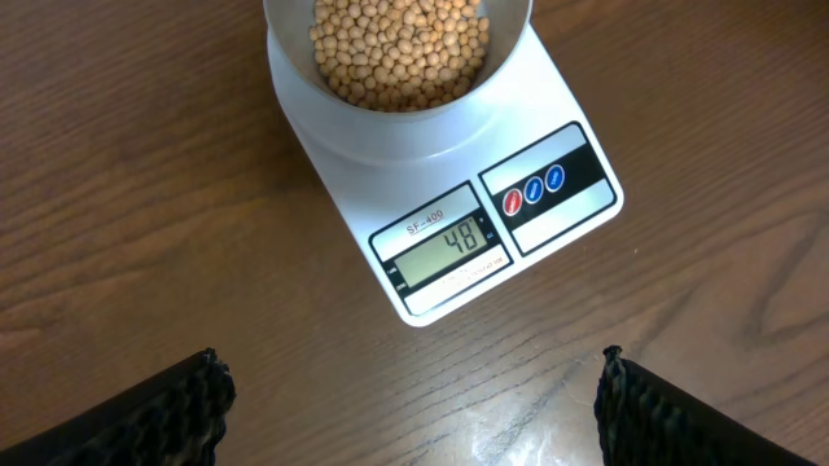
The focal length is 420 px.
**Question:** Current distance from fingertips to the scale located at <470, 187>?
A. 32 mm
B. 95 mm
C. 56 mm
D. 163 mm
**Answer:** D.

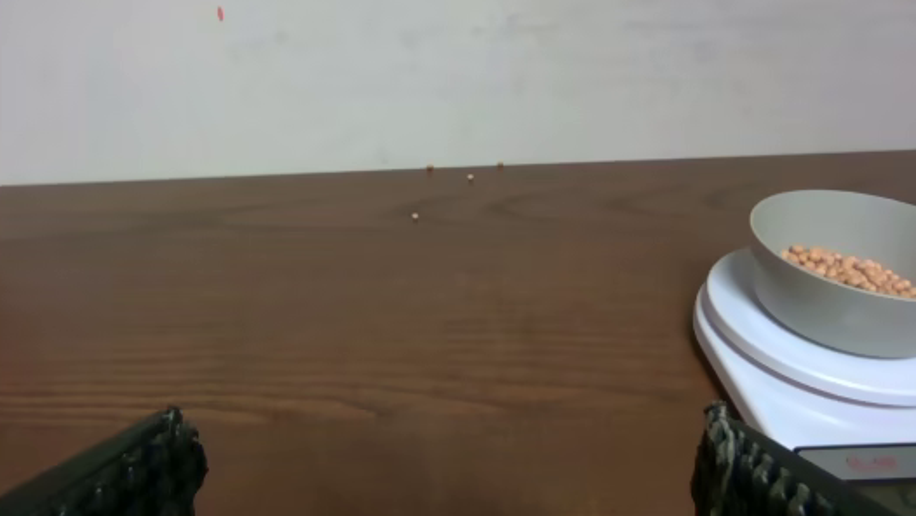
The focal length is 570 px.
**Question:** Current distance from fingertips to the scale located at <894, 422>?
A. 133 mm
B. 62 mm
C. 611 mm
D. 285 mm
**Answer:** D.

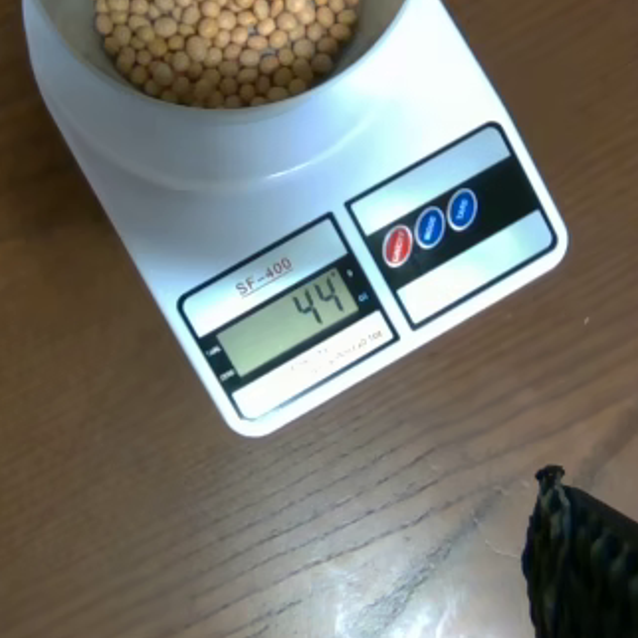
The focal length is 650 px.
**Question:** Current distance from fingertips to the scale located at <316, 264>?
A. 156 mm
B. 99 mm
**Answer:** A.

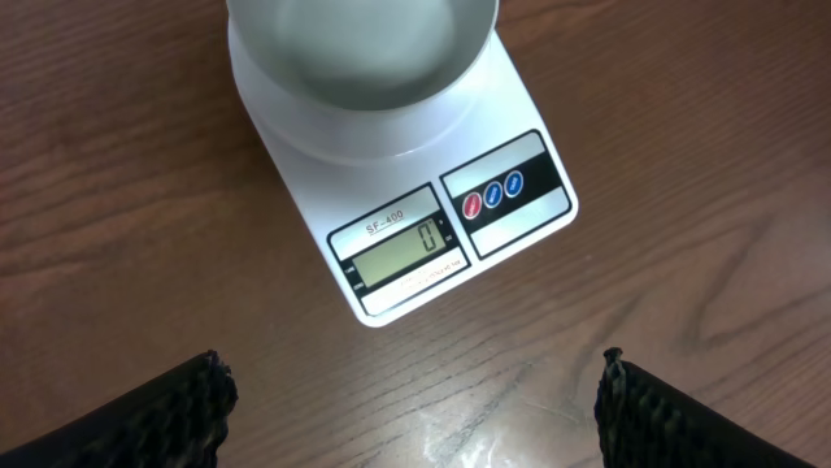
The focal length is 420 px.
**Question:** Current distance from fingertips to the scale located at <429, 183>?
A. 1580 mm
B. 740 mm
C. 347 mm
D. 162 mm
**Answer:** D.

